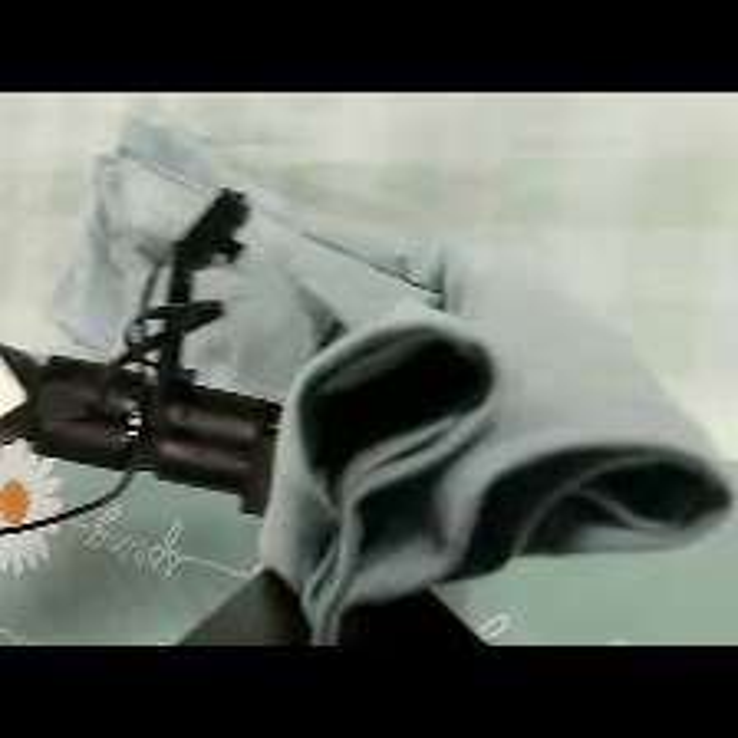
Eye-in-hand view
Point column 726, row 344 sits 38 centimetres from the camera.
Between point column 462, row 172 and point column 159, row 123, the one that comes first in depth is point column 462, row 172.
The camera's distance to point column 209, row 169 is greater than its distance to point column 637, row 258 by 15 centimetres.
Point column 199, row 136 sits 56 centimetres from the camera.
